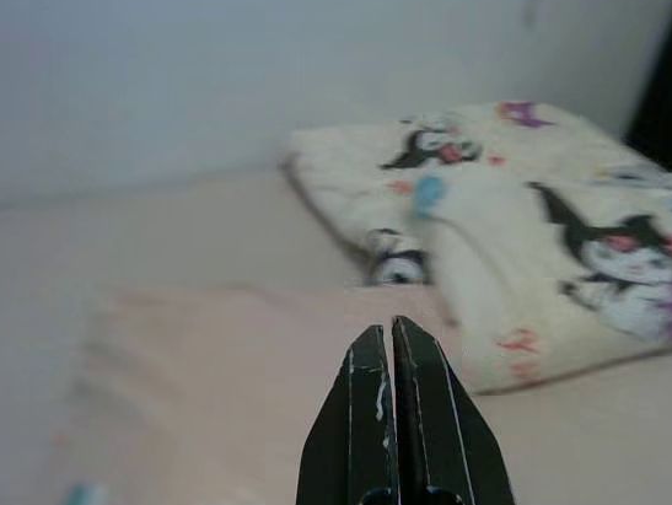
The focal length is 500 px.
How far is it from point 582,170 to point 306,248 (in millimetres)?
497

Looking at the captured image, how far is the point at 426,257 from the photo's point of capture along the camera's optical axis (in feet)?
2.089

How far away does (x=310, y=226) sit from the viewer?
842 millimetres

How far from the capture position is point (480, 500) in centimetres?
6.7

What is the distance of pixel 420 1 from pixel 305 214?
45.1 cm

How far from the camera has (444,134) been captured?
3.155 ft

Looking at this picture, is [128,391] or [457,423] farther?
[128,391]

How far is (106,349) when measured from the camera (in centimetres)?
43.2

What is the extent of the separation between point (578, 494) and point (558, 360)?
0.141m

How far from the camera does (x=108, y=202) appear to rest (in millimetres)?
875

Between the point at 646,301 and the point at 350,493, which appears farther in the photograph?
the point at 646,301

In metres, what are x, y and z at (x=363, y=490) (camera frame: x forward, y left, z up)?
(0.068, -0.004, -0.032)

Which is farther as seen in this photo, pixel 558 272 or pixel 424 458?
pixel 558 272

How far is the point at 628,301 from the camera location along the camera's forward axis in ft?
1.856

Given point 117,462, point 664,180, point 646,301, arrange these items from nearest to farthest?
point 117,462, point 646,301, point 664,180

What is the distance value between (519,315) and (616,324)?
11.2 cm

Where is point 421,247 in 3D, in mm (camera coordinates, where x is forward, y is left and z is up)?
(660, -113, 6)

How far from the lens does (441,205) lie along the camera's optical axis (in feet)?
2.211

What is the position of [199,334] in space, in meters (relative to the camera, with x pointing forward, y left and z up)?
(0.450, 0.121, -0.073)

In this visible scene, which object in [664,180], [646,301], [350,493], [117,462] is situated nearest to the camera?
[350,493]

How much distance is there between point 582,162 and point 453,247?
16.51 inches

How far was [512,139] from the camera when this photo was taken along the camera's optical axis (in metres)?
0.977

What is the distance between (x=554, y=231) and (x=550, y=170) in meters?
0.297
